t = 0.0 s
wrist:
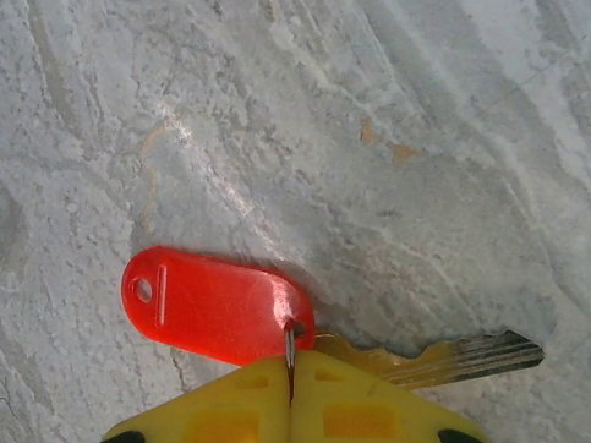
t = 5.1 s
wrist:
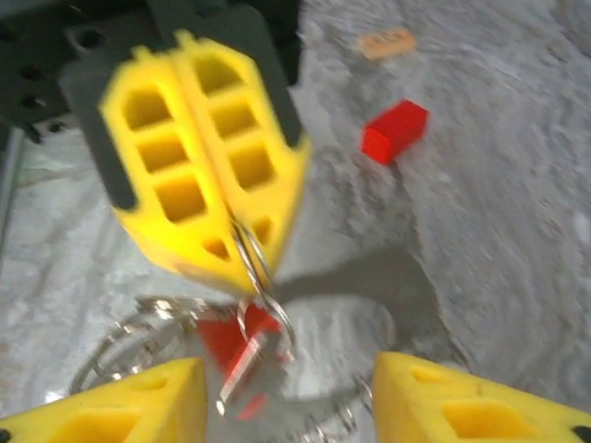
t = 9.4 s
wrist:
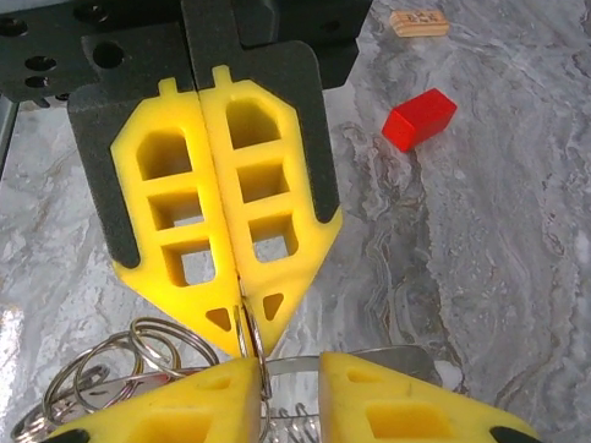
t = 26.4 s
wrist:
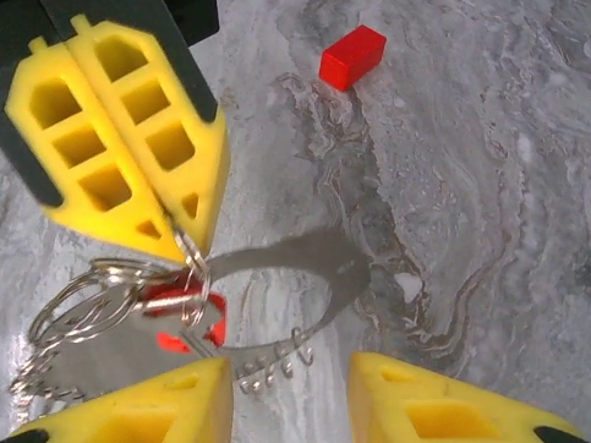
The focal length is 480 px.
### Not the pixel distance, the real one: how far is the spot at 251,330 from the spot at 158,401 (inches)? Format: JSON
{"result_in": 9.3}

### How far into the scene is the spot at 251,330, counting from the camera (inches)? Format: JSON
{"result_in": 12.1}

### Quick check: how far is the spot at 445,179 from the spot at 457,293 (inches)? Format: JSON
{"result_in": 3.9}

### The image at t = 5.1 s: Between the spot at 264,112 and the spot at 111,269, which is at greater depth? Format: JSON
{"result": "spot at 111,269"}

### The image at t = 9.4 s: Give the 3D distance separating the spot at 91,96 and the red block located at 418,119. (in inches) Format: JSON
{"result_in": 13.7}

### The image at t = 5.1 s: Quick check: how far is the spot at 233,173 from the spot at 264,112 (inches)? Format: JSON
{"result_in": 0.7}

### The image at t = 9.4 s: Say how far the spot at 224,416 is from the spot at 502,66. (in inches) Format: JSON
{"result_in": 21.7}

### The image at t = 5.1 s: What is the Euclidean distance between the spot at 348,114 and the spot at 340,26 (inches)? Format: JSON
{"result_in": 7.1}

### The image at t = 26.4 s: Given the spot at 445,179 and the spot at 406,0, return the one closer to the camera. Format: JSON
{"result": "spot at 445,179"}

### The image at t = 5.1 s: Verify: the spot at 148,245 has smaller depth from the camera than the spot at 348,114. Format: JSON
{"result": true}

